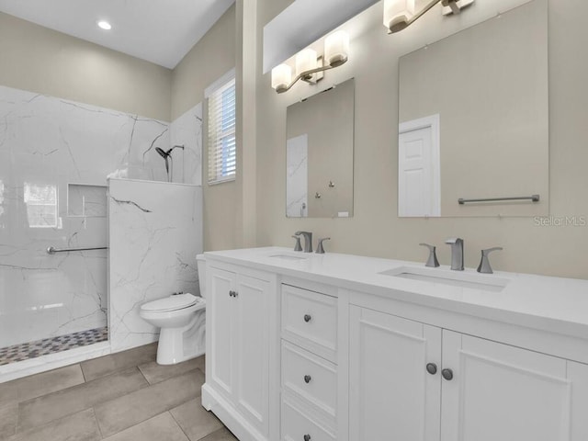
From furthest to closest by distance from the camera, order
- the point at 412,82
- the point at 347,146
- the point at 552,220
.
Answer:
the point at 347,146, the point at 412,82, the point at 552,220

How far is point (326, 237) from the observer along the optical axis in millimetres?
1815

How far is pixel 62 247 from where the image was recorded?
285cm

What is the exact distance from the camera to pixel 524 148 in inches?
42.8

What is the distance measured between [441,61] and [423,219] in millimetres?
712

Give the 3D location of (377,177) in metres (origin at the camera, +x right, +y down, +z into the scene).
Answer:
(0.44, -0.23, 1.54)

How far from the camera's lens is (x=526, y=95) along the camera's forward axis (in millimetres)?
1075

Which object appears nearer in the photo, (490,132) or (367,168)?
(490,132)

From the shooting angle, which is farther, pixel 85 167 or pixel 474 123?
pixel 85 167

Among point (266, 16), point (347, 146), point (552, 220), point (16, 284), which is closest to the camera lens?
point (552, 220)

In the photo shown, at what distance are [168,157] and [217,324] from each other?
258 cm

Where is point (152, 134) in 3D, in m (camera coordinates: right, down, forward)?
(-1.67, -1.02, 3.47)

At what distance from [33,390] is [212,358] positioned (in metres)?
1.33

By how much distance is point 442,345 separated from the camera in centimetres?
77

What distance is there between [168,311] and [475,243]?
2103 millimetres

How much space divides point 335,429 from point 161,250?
89.5 inches

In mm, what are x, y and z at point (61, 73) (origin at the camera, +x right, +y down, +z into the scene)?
(-2303, -1449, 2889)

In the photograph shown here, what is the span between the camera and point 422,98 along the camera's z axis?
1359 millimetres

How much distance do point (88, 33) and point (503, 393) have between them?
4075 millimetres

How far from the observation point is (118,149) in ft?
10.5

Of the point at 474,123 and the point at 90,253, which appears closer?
the point at 474,123

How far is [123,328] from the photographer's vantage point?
2.54 metres

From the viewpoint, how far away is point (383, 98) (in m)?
1.52
